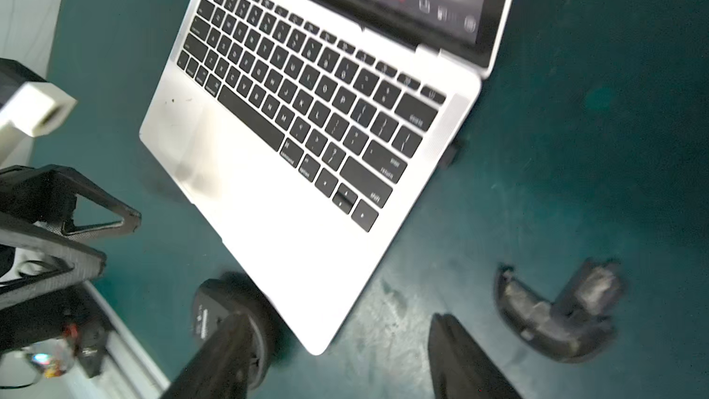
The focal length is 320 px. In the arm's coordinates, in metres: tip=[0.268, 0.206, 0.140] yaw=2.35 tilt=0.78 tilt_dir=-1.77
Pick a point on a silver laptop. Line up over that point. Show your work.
Silver laptop: pixel (328, 70)
Spot straight below the gripper: (426, 269)
Error right in the image ≈ -0.068 m
Error up in the image ≈ 0.136 m
Image right, in the arm's axes = (cos(yaw), sin(yaw)) = (cos(2.35), sin(2.35)) = (-0.703, 0.711)
Image up, in the arm's axes = (-sin(yaw), cos(yaw)) = (-0.711, -0.703)
Move = error right × image right + error up × image up = -0.068 × (-0.703, 0.711) + 0.136 × (-0.711, -0.703) = (-0.049, -0.144) m
Target = tip + move = (0.268, 0.206) + (-0.049, -0.144) = (0.219, 0.062) m
Length of the move = √((-0.049)² + (-0.144)²) = 0.152 m
Lined up to begin with (within 0.02 m)? 0.152 ≥ 0.02, so no
